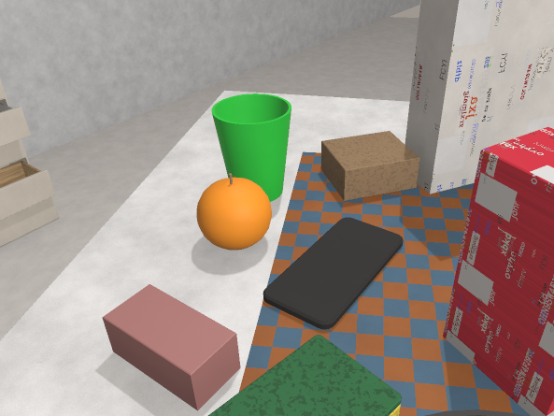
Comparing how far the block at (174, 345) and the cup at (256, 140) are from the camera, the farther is the cup.
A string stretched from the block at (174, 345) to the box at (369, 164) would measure 296 millimetres.
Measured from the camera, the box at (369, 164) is 549 millimetres away.
